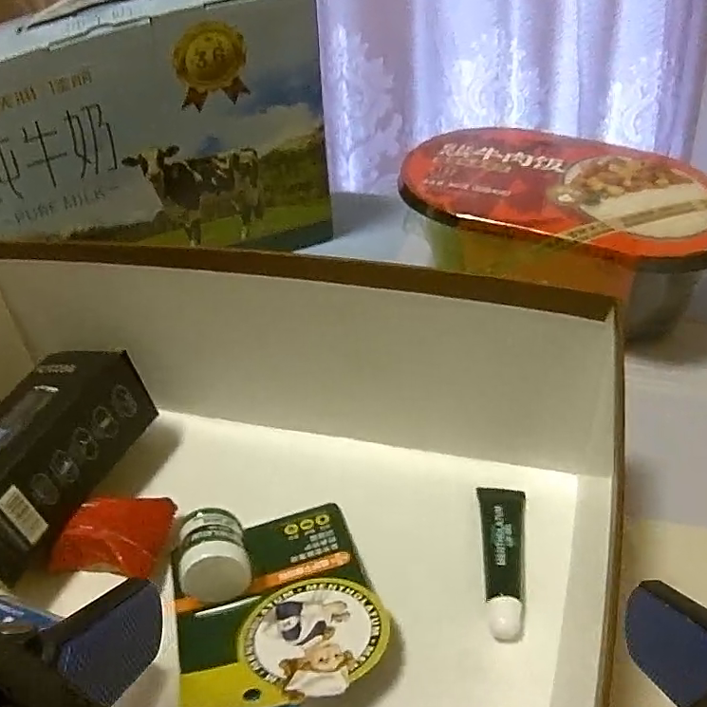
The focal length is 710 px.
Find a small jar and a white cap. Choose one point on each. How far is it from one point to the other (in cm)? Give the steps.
Small jar: pixel (213, 570), depth ≈ 29.6 cm
White cap: pixel (503, 613), depth ≈ 29.4 cm
Gap in the image plane ≈ 12.6 cm
Depth gap = 29.6 - 29.4 = 0.2 cm
Total distance = √(gap in the image plane² + depth gap²) = √(12.6² + 0.2²) = 12.6 cm
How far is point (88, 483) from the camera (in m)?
0.327
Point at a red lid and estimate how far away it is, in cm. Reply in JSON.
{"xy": [635, 206], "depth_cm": 37.7}
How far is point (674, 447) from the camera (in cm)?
37.0
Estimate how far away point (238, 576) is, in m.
0.301
